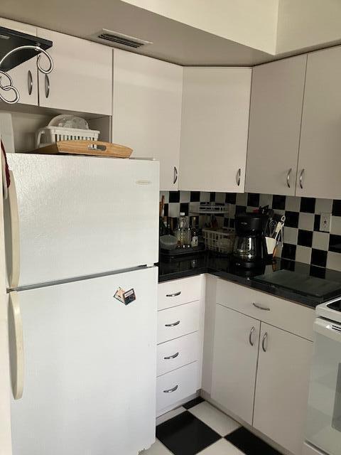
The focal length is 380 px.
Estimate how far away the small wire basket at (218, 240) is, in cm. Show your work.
Opposite edges: (203, 238), (234, 238)
Actual span ≈ 21.5 cm
Span in the image = 234 − 203 = 31 px
Distance from the camera = focal length × actual span / span in the image = 380 × 21.5 / 31 = 263.5 cm
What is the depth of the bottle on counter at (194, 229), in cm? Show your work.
Opposite edges: (194, 215), (194, 247)
Actual span ≈ 21.8 cm
Span in the image = 247 − 215 = 32 px
Distance from the camera = focal length × actual span / span in the image = 380 × 21.8 / 32 = 258.9 cm
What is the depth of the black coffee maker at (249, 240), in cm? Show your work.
Opposite edges: (250, 212), (249, 268)
Actual span ≈ 34.3 cm
Span in the image = √((250 − 249)² + (268 − 212)²) = 56 px
Distance from the camera = focal length × actual span / span in the image = 380 × 34.3 / 56 = 232.7 cm
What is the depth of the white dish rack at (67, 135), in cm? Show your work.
Opposite edges: (35, 139), (99, 132)
Actual span ≈ 30.7 cm
Span in the image = √((99 − 35)² + (139 − 132)²) = 64 px
Distance from the camera = focal length × actual span / span in the image = 380 × 30.7 / 64 = 182.3 cm
